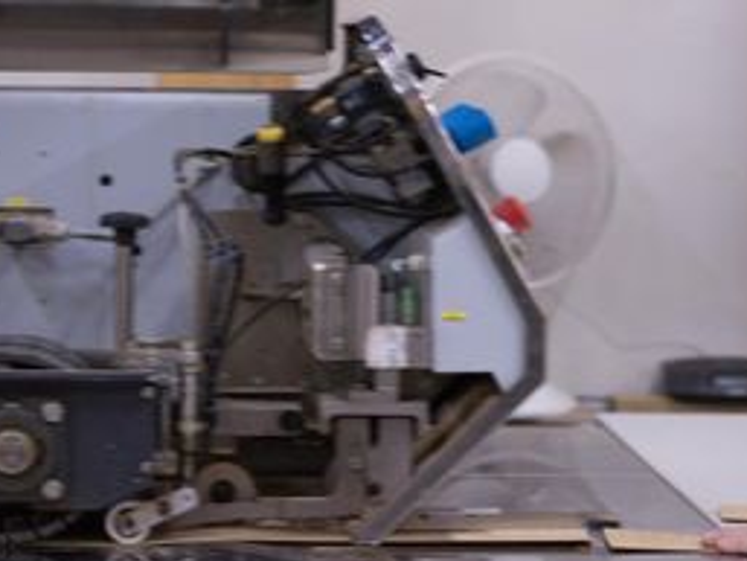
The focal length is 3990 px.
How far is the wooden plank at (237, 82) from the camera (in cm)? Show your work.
Edge pixels: (155, 81), (299, 81)
Actual span ≈ 15.2 cm
Span in pixels = 299 − 155 = 144 px
Depth = focal length × actual span ÷ span in pixels = 3990 × 15.2 ÷ 144 = 421.2 cm
